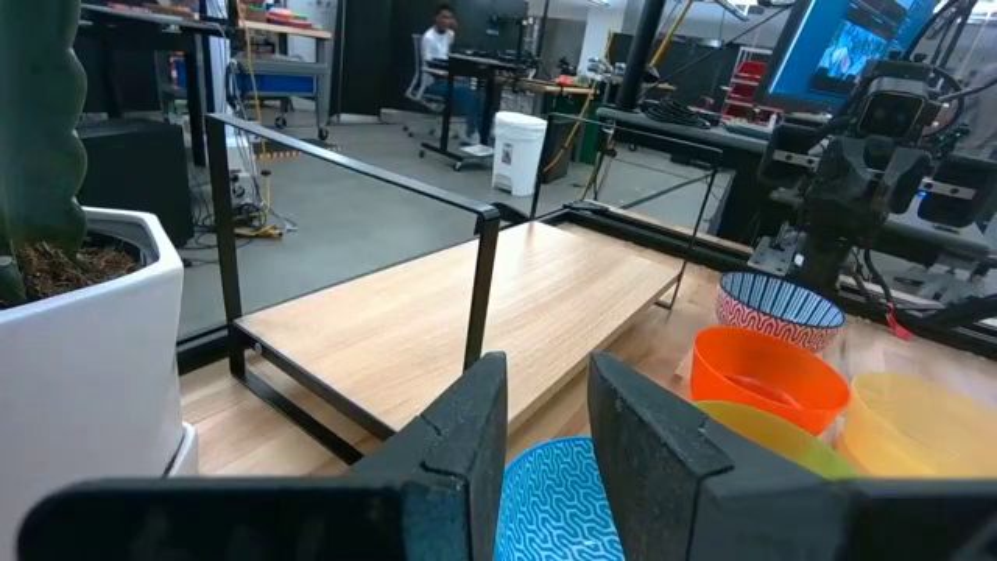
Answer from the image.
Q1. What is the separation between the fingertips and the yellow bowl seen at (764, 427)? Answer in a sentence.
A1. The separation between the fingertips and the yellow bowl seen at (764, 427) measures 28.7 cm.

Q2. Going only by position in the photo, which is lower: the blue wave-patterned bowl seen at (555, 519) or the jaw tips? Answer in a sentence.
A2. The blue wave-patterned bowl seen at (555, 519) is lower in the photo.

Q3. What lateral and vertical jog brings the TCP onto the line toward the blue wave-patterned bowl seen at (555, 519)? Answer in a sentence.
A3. You point straight at the blue wave-patterned bowl seen at (555, 519) after moving 1.5 cm to the right and 13.5 cm down.

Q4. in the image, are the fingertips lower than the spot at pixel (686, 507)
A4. No.

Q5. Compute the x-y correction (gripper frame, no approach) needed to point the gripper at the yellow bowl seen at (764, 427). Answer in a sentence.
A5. The gripper should go 16.3 cm to the right and 14.7 cm down.

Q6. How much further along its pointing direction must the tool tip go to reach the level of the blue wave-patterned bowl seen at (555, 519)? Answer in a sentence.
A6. Looking down the gripper's axis, the fingertips are behind the blue wave-patterned bowl seen at (555, 519) by 9.5 cm.

